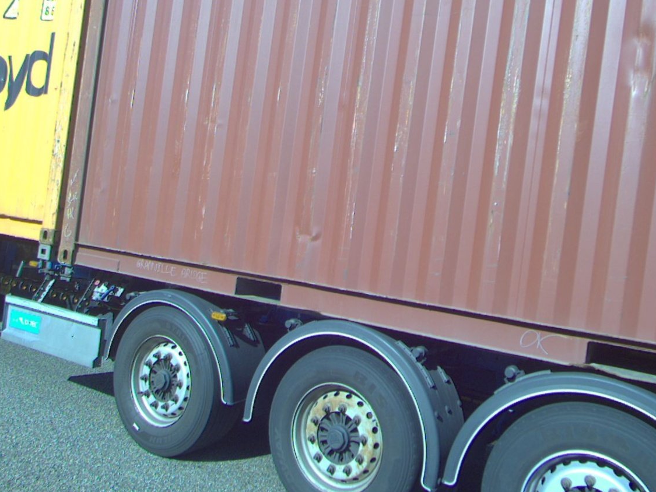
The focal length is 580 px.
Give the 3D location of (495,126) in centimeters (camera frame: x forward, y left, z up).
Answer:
(281, -83, 56)

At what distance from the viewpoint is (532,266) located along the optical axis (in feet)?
8.81

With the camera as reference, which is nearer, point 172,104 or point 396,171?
point 396,171

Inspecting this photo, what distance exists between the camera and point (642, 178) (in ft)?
8.00

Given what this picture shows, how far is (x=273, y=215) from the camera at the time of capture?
11.4 feet

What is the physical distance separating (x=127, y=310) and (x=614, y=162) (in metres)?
4.07

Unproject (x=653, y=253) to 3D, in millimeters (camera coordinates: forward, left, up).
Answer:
(2454, -1414, -33)

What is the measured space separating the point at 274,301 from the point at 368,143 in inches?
56.1

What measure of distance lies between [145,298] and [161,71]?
155cm

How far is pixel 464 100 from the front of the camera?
9.36ft

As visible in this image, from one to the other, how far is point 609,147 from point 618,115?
145mm

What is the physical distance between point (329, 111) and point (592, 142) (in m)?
1.43

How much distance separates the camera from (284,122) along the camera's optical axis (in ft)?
11.4

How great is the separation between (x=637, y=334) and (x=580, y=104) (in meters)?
1.04

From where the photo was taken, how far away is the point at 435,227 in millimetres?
2950

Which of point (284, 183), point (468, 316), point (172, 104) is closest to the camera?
point (468, 316)

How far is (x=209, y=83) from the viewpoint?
384cm

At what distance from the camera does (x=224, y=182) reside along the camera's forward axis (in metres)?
3.70

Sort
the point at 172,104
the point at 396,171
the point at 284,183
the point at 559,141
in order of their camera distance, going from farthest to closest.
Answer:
the point at 172,104 > the point at 284,183 > the point at 396,171 > the point at 559,141

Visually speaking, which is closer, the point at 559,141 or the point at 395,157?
the point at 559,141

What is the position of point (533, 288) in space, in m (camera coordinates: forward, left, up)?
(2.66, -0.96, -0.19)

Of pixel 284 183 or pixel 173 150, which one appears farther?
pixel 173 150

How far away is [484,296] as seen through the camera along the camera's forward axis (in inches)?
108
